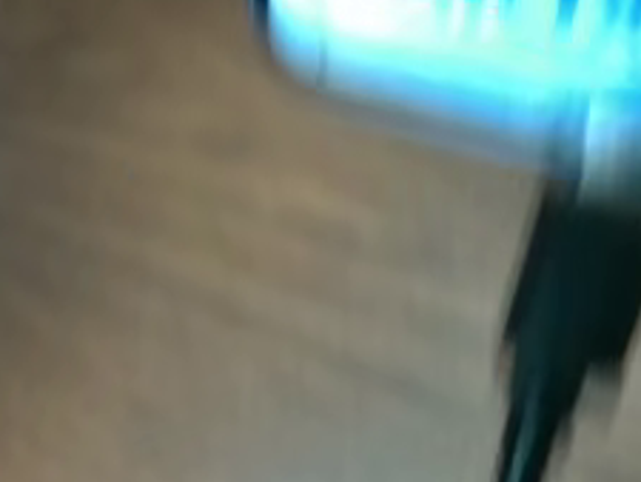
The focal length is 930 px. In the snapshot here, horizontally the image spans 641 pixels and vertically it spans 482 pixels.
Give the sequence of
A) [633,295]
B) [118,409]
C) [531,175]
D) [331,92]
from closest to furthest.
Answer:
1. [633,295]
2. [531,175]
3. [331,92]
4. [118,409]

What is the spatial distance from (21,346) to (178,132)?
0.100m

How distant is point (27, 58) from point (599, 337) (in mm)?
320

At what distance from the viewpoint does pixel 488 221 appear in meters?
0.301

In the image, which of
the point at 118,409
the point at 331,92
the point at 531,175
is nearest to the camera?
the point at 531,175

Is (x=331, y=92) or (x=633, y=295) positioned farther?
(x=331, y=92)

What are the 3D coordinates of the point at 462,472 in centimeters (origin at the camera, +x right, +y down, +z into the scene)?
(4.8, 7.7, 30.0)

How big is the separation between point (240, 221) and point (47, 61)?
9.6 centimetres

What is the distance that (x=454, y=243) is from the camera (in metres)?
0.305

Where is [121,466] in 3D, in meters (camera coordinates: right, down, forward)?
(-0.070, 0.082, 0.346)

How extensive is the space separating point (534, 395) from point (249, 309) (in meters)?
0.248

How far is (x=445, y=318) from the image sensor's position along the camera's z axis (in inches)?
11.98

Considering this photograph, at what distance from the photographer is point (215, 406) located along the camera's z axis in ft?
1.094

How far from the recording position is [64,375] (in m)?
0.357

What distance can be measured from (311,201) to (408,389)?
0.072 meters

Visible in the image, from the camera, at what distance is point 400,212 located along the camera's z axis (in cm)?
31.2

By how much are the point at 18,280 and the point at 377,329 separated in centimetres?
14.0

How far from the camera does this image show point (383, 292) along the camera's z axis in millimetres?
313

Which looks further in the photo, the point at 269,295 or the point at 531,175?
the point at 269,295

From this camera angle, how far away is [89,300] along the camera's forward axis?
35.4 cm

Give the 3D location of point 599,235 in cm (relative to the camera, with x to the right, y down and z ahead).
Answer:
(2.5, -0.1, 8.2)

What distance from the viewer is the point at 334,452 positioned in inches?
12.45

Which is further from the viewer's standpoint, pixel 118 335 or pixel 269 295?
pixel 118 335
